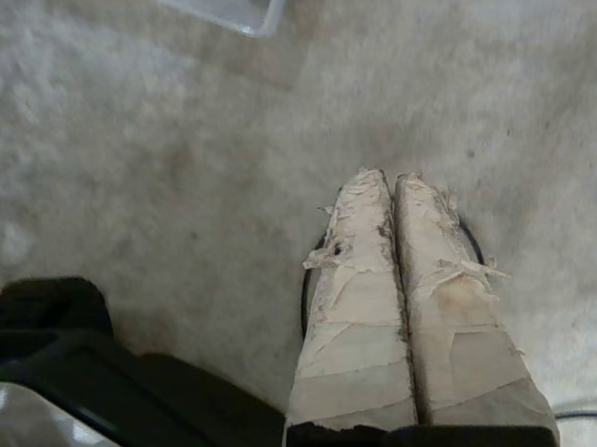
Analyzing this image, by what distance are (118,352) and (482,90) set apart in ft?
1.30

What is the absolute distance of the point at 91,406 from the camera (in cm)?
32.3

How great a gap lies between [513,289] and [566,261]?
60 mm

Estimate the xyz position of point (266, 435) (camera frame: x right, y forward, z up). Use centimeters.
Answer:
(-3.1, 50.3, -21.2)

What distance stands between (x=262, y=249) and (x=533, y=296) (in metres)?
0.29

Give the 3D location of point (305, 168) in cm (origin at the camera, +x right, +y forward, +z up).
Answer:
(0.8, 51.5, 5.6)

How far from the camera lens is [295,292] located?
540mm

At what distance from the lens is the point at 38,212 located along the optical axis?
0.57 metres

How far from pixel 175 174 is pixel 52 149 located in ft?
0.45

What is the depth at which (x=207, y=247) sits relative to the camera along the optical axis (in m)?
0.55

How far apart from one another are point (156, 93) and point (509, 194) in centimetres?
37.5

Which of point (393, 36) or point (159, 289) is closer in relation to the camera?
point (393, 36)

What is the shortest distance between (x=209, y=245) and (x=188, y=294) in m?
0.06

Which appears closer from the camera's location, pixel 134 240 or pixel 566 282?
pixel 566 282

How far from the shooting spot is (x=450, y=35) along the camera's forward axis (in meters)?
0.47

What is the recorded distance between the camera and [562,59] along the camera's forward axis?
455 mm

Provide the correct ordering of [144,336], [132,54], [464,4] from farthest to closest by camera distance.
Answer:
1. [144,336]
2. [132,54]
3. [464,4]

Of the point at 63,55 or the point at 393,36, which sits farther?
the point at 63,55

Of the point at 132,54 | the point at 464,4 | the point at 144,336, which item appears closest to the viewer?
the point at 464,4

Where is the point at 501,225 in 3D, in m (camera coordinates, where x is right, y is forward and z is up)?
(0.208, 0.491, -0.003)

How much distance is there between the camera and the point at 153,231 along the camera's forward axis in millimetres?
554

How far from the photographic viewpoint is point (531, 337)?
0.51 metres

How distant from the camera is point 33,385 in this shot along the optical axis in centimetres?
31.3
